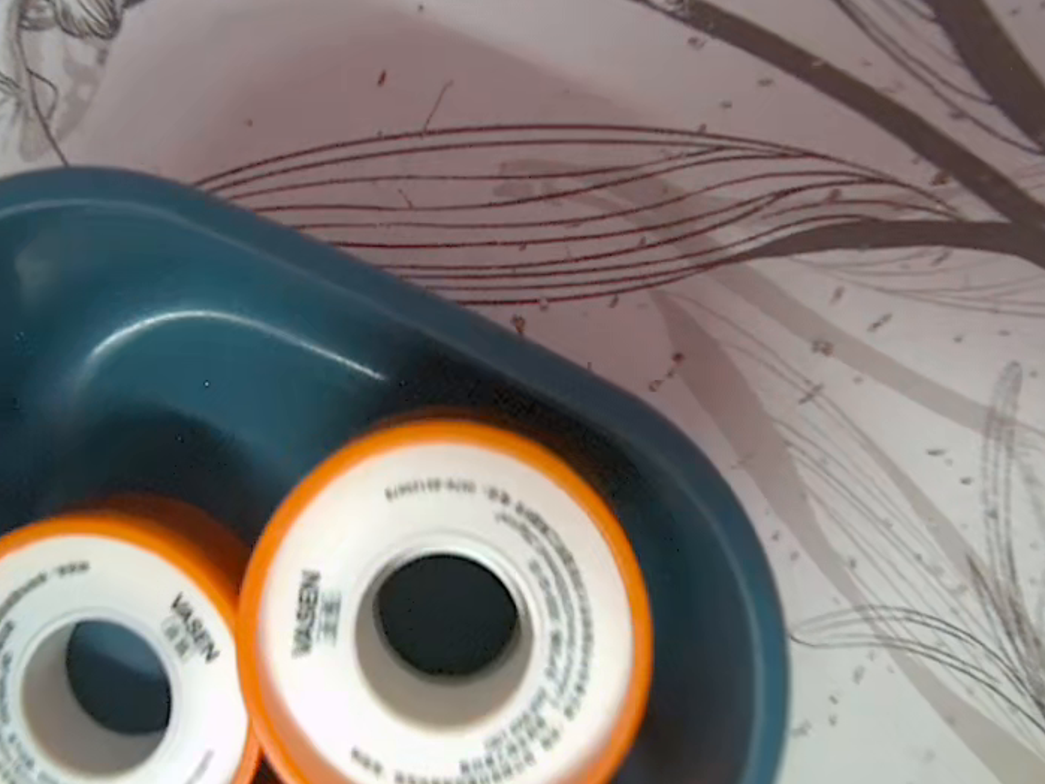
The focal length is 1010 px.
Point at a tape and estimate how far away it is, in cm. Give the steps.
Position in the image: (447, 766)
Endpoints: (246, 649), (649, 630)
Size in the image = √((649 - 246)² + (649 - 630)²) = 403 px
Real size ≈ 7.0 cm
Depth = focal length × real size / size in the image = 1010 × 7.0 / 403 = 17.5 cm
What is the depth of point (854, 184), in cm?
21.4
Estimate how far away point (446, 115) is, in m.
0.216
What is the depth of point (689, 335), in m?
0.218
